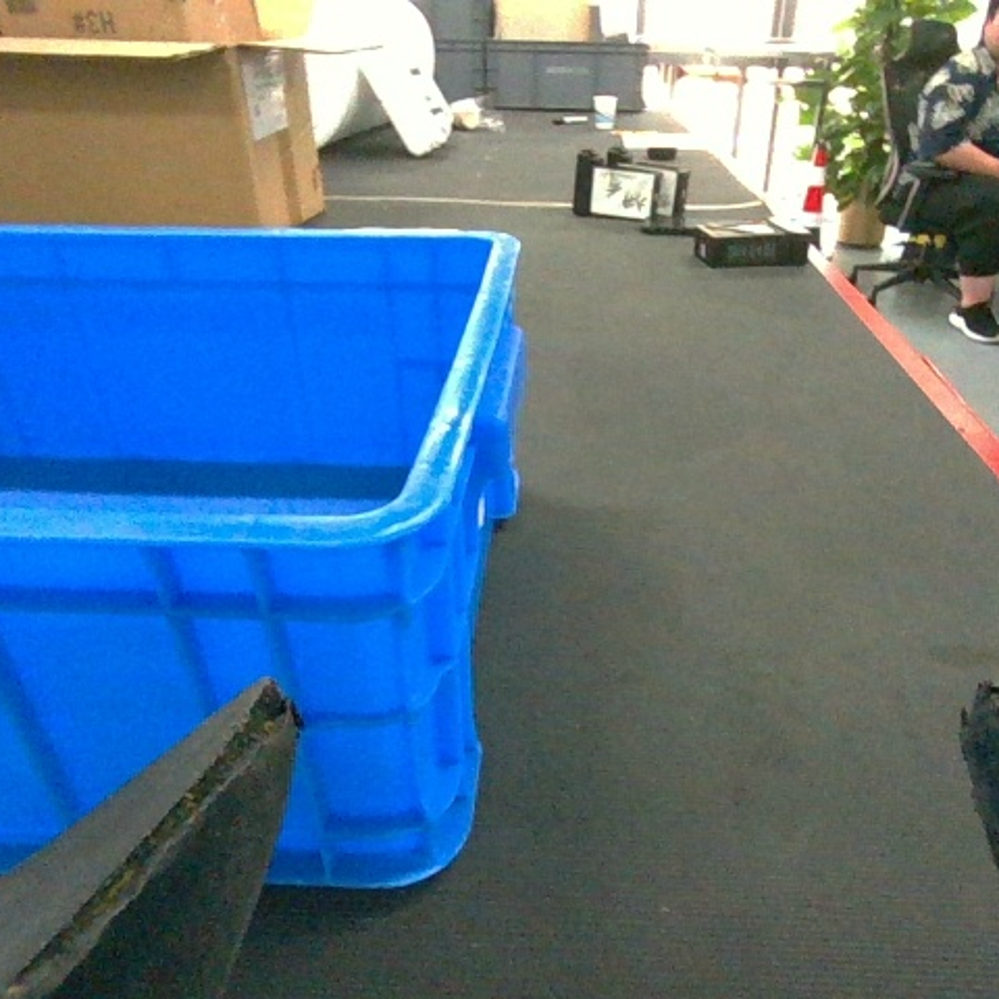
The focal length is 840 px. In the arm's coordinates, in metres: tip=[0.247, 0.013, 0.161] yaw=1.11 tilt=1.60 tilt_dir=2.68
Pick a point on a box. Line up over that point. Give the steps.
Box: at (190, 583)
Where the gripper would land: below the image
Offset right in the image: about -0.115 m
Offset up in the image: about 0.116 m
Image right, in the arm's axes = (cos(yaw), sin(yaw)) = (cos(1.11), sin(1.11)) = (0.445, 0.896)
Image up, in the arm's axes = (-sin(yaw), cos(yaw)) = (-0.896, 0.445)
Move = offset right * image right + offset up * image up = -0.115 * (0.445, 0.896) + 0.116 * (-0.896, 0.445) = (-0.155, -0.051) m
New position = tip + move = (0.247, 0.013) + (-0.155, -0.051) = (0.092, -0.038) m
Length of the move = sqrt((-0.155)^2 + (-0.051)^2) = 0.163 m
Lined up before the move (within 0.02 m)? 0.163 >= 0.02, so no
